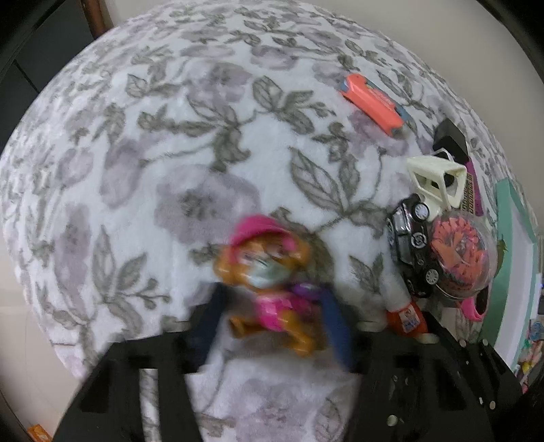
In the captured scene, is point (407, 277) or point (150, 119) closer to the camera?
point (407, 277)

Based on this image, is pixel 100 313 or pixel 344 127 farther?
pixel 344 127

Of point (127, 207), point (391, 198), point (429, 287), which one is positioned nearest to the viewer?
point (429, 287)

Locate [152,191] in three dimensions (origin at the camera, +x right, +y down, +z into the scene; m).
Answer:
(-0.083, -0.029, 0.127)

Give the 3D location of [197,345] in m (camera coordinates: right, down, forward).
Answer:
(-0.029, 0.044, 0.070)

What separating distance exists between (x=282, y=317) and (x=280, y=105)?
157 millimetres

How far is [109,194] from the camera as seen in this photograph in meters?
0.12

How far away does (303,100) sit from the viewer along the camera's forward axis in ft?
0.51

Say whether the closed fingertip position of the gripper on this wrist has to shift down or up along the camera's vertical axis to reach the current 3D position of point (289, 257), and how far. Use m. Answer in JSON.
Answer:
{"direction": "up", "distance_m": 0.023}

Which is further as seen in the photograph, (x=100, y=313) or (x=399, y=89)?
(x=399, y=89)

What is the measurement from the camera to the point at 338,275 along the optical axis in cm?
12.9

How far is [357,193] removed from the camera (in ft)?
0.46

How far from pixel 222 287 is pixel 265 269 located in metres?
0.04

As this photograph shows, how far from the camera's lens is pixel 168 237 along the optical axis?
0.12 metres

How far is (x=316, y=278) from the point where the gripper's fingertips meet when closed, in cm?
2.9

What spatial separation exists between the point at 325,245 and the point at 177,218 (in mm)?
97

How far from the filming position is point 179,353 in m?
0.06

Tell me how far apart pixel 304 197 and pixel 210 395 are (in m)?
0.15

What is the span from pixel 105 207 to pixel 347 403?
236 mm

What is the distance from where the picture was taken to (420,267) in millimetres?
107

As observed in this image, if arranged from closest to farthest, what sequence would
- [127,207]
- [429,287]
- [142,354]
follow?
[142,354], [429,287], [127,207]

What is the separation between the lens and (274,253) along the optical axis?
0.319 ft

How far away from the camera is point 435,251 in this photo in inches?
4.42

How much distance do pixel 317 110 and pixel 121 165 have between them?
168 mm

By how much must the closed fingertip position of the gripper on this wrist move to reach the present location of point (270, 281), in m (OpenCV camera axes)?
(0.000, -0.013, -0.037)

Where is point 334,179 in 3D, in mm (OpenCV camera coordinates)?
(46, -39, 142)

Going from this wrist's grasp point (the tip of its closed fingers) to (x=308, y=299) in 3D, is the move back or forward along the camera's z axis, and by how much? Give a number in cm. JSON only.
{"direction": "back", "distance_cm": 2.8}
